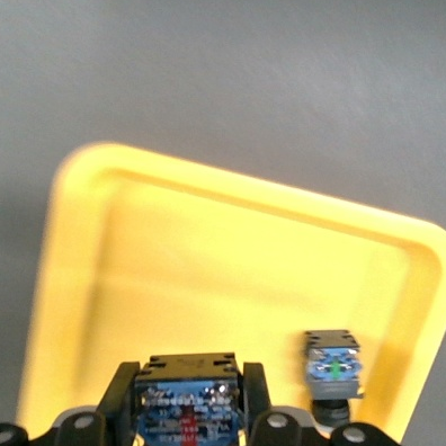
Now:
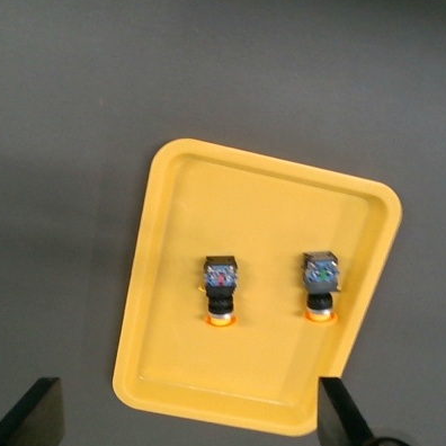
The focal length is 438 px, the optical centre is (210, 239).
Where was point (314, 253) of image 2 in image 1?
[322, 334]
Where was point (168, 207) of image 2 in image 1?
[91, 254]
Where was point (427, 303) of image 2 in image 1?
out of view
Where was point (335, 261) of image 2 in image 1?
[354, 348]
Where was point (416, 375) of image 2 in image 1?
out of view
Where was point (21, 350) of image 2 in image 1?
out of view
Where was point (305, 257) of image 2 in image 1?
[308, 338]
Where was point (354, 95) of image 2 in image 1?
[385, 81]
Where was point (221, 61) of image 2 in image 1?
[172, 26]
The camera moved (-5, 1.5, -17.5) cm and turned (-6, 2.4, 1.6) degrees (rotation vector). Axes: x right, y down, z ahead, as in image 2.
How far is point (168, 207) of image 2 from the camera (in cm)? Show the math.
Same point in image 1: (91, 254)
Lens distortion: small
Without the rotation = (91, 254) rotated by (6, -2.4, -1.6) degrees = (71, 212)
Shift in x = 71 - 168 = -97 px
Pixels from centre = 71 - 210 = -139 px
Depth = (focal length · move right - pixels from centre · move ahead) / shift = (438 · (-5) - (-139) · (-17.5)) / (-97) = (-2190 - 2432.5) / (-97) = -4622.5 / (-97) = 47.7 cm
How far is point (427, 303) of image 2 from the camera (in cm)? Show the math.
Same point in image 1: out of view, so can't triangulate
Estimated depth ≈ 52.0 cm
